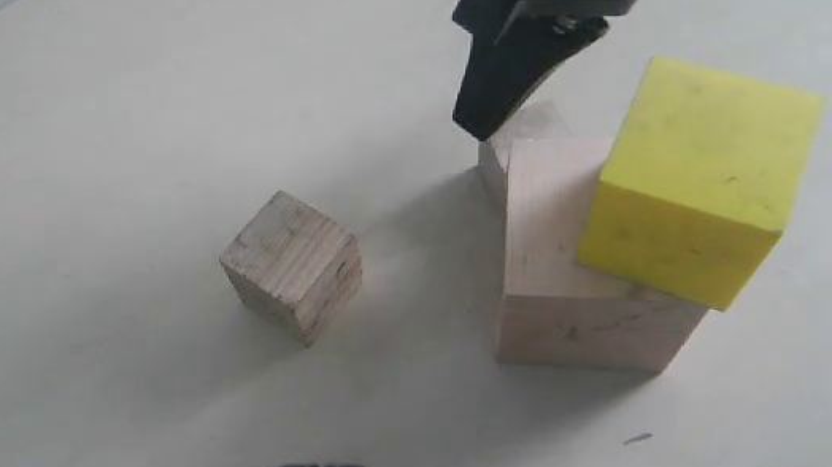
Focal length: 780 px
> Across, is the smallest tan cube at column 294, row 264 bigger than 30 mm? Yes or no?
Yes
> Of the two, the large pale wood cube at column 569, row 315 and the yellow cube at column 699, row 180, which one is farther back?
The large pale wood cube
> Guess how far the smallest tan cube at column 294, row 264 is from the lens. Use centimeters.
38.0 cm
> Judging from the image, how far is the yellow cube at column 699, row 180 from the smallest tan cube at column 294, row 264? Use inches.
7.2 in
